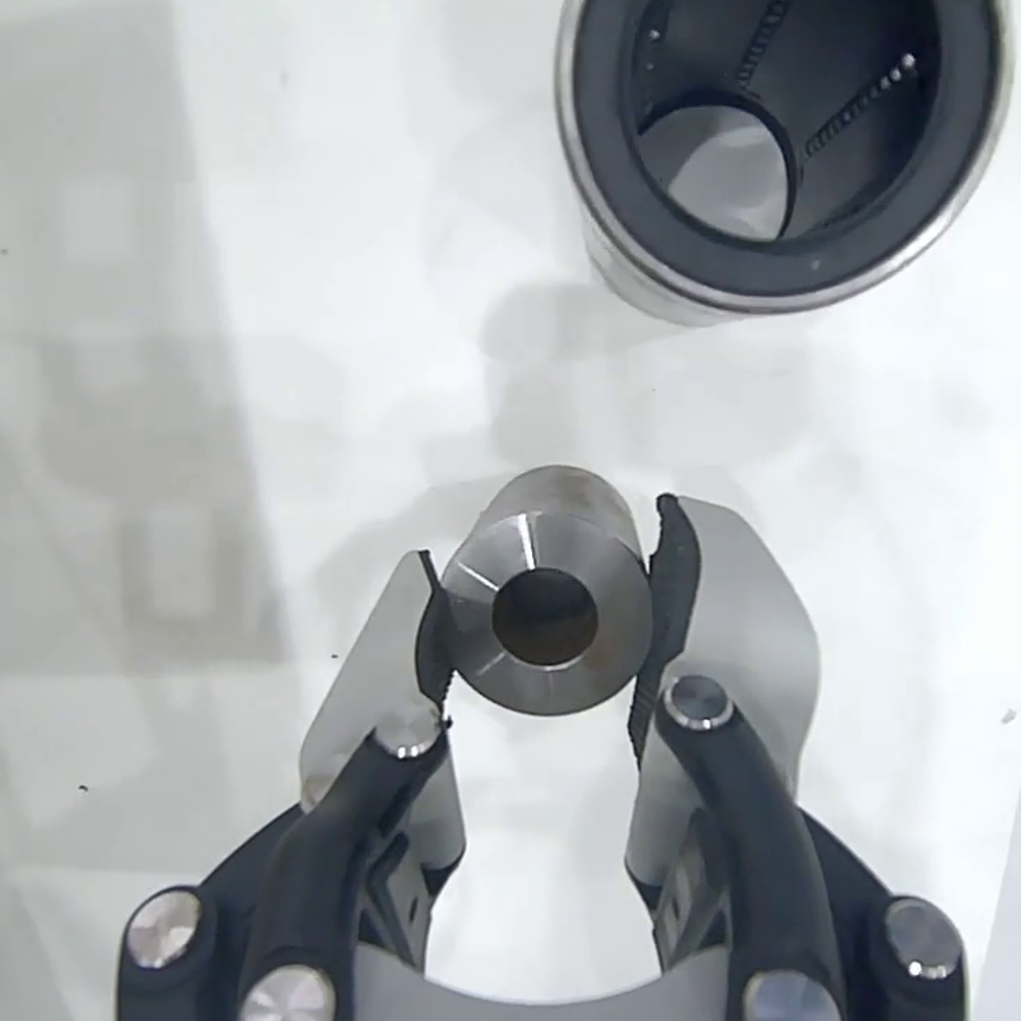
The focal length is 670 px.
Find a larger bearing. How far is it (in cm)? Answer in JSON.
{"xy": [783, 73], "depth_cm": 10.7}
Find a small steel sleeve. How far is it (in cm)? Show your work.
Location: (552, 607)
Edges: (445, 595), (648, 586)
Size in the image = sqrt((648 - 445)^2 + (595 - 586)^2) = 203 px
Actual size ≈ 3.3 cm
Depth = focal length * actual size / size in the image = 670 * 3.3 / 203 = 10.9 cm
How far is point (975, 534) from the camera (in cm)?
15.2
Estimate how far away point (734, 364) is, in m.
0.145
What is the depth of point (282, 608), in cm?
17.6
